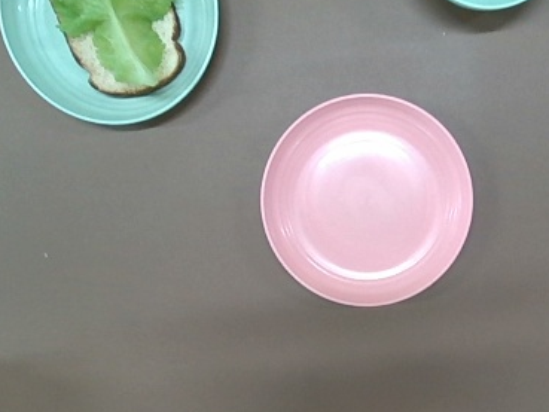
Estimate the camera's range to pixel (278, 52). (in inches) Return JSON.
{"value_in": 22.3}
Say how far pixel (252, 137) is from pixel (210, 399). (in inches) Return JSON.
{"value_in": 10.7}
Need depth of pixel (363, 198) from the camera. (in inches) Return JSON.
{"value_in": 21.9}
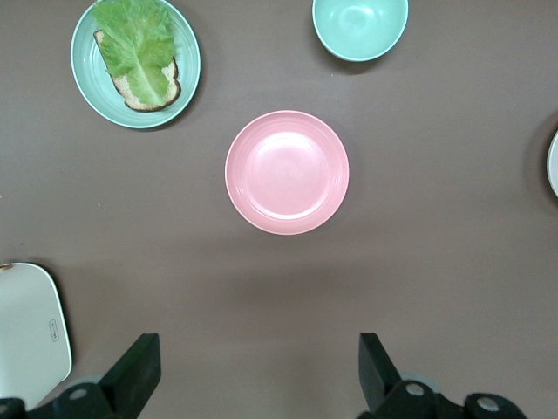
Estimate the camera's range to pixel (85, 78). (in inches) Return JSON.
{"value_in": 20.8}
Say how far pixel (300, 316) is from pixel (55, 183). (in inches) Return JSON.
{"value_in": 19.0}
Need depth of pixel (249, 291) from the camera. (in inches) Return JSON.
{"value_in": 23.5}
